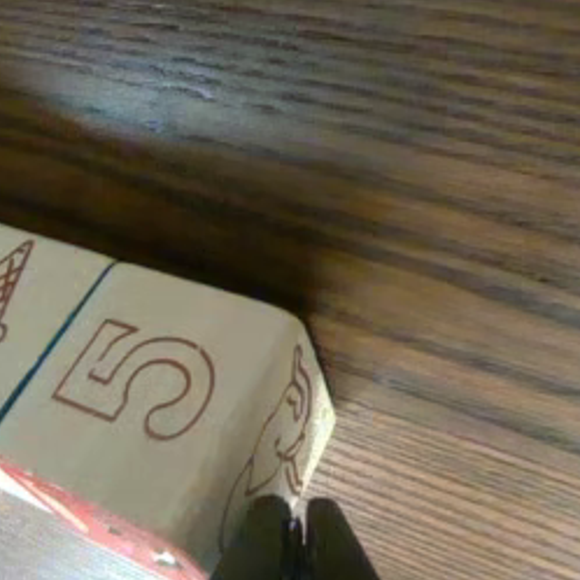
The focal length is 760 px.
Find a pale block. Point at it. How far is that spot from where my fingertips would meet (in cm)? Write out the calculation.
Where the fingertips would meet: at (289, 533), depth ≈ 9.5 cm
Pale block: at (166, 425), depth ≈ 9.0 cm
Ahead = object depth - fingertip depth = 9.0 - 9.5 = -0.5 cm
Right of the fingertips ≈ -1.5 cm
Down from the fingertips ≈ -1.5 cm
Distance = sqrt(ahead^2 + right^2 + down^2) = sqrt((-0.5)^2 + (-1.5)^2 + (-1.5)^2) = 2.2 cm
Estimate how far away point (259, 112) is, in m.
0.10
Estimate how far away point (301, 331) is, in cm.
10.0
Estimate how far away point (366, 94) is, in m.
0.09
